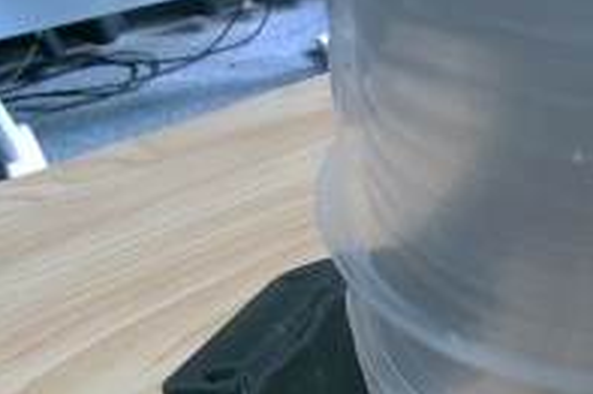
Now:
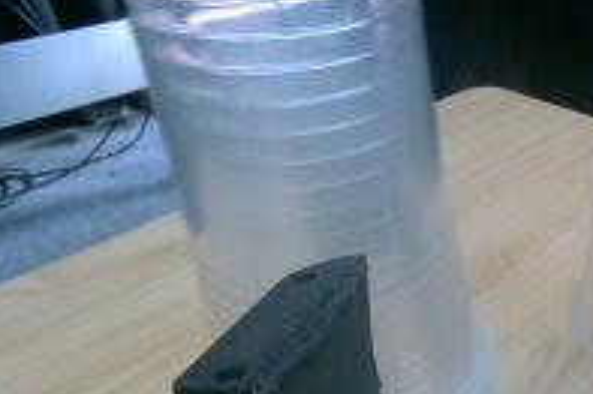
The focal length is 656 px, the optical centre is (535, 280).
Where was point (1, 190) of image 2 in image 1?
[131, 74]
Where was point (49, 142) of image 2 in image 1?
[176, 30]
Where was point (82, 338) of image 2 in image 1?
[180, 221]
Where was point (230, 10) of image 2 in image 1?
out of view
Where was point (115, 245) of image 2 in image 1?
[225, 116]
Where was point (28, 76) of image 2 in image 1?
out of view
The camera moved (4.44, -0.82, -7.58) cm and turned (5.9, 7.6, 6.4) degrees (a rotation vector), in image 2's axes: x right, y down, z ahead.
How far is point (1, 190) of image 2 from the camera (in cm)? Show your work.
Match in image 1: (131, 74)
Lens distortion: too large to triangulate
Depth ≈ 159.7 cm
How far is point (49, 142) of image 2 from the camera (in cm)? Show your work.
Match in image 1: (176, 30)
Lens distortion: too large to triangulate
Depth ≈ 180.2 cm
